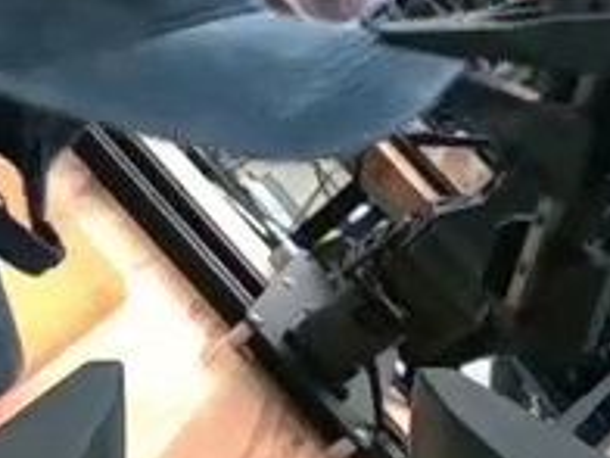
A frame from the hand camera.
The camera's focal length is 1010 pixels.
1. Between the point at x=586, y=17 and the point at x=119, y=344, how far is it?
Options: 16.4 cm | 34.6 cm
34.6 cm
2. Depth reading at the point at x=586, y=17?
Options: 18.3 cm | 34.3 cm | 64.3 cm | 120.7 cm
34.3 cm
3. Please estimate how far the point at x=483, y=232 lies from the point at x=350, y=313.
Options: 11.5 cm | 5.4 cm
11.5 cm
4. Give me the depth of the point at x=599, y=60.
Options: 34.5 cm | 78.7 cm | 52.1 cm | 118.8 cm
34.5 cm
5. The point at x=599, y=60 and the point at x=76, y=51: distance?
Options: 26.0 cm | 17.2 cm
17.2 cm
6. Would you say the point at x=54, y=45 or the point at x=119, y=344 is farther from the camera?
Options: the point at x=119, y=344 | the point at x=54, y=45
the point at x=119, y=344
